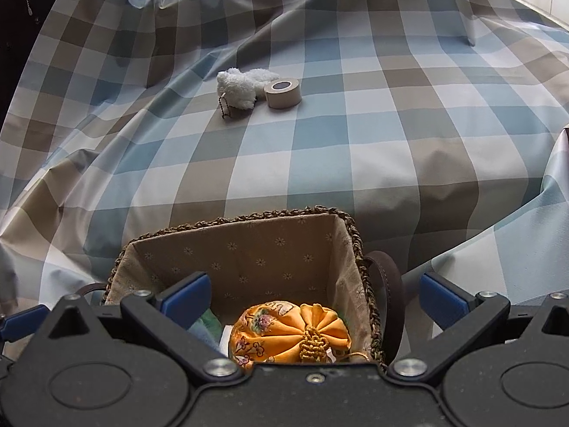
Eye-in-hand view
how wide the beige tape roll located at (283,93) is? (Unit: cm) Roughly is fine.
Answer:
I'd put it at 5 centimeters.
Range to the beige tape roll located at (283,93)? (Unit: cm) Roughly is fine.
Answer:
The beige tape roll located at (283,93) sits about 40 centimeters away.
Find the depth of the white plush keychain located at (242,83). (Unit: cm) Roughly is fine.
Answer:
Maybe 40 centimeters.
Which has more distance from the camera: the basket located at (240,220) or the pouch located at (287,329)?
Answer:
The basket.
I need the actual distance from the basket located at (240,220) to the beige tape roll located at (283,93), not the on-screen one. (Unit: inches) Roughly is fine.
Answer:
8 inches
